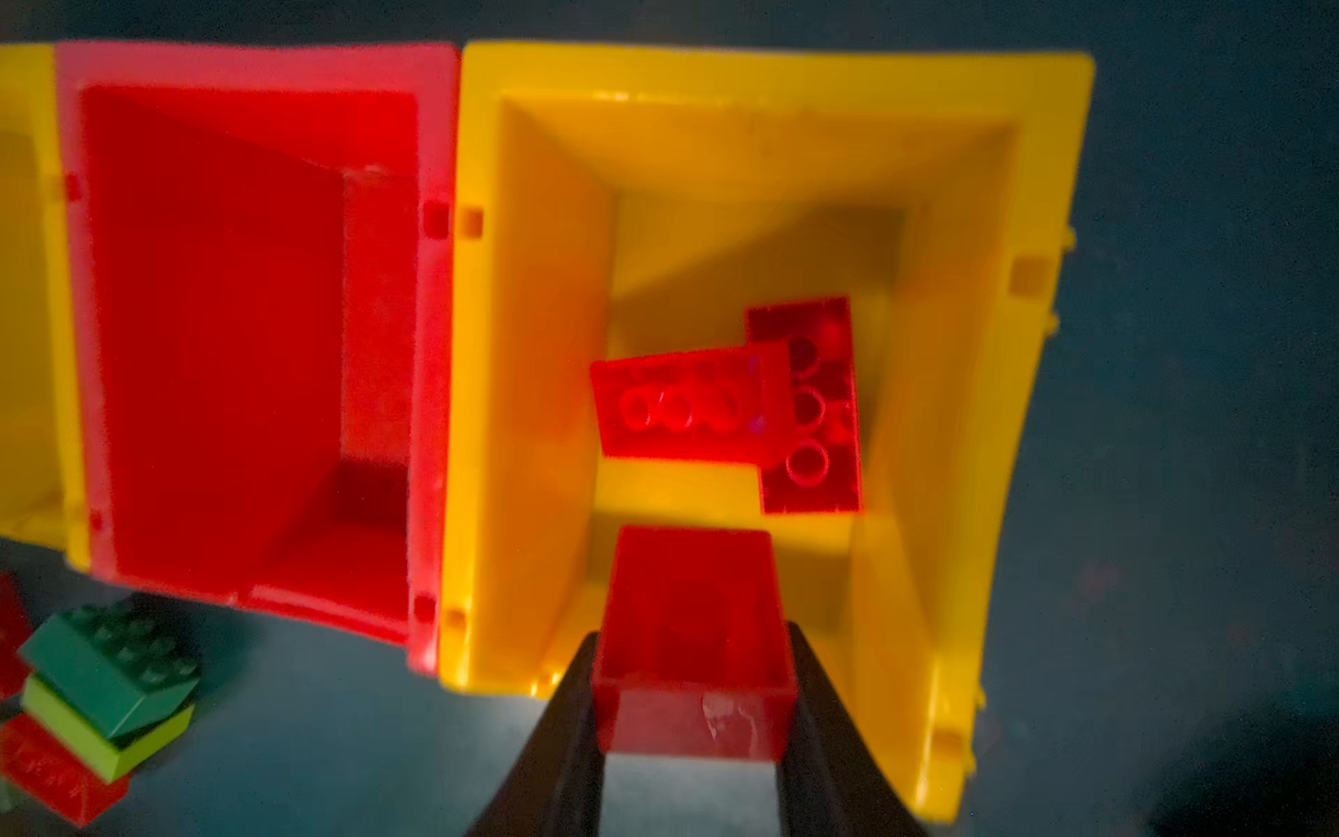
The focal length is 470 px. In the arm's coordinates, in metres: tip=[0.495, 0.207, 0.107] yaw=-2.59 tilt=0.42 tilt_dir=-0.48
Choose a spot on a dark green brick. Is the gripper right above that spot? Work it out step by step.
Dark green brick: at (137, 684)
Going straight down, the gripper lands at: (666, 655)
Offset right in the image ≈ -0.272 m
Offset up in the image ≈ -0.096 m
Image right, in the arm's axes = (cos(yaw), sin(yaw)) = (cos(-2.59), sin(-2.59)) = (-0.852, -0.524)
Image up, in the arm's axes = (-sin(yaw), cos(yaw)) = (0.524, -0.852)
Move = offset right · image right + offset up · image up = -0.272 · (-0.852, -0.524) + (-0.096) · (0.524, -0.852) = (0.181, 0.224) m
New position = tip + move = (0.495, 0.207) + (0.181, 0.224) = (0.676, 0.431) m
Distance to move = √(0.181² + 0.224²) = 0.288 m
Lined up (within 0.02 m)? 0.288 ≥ 0.02, so no
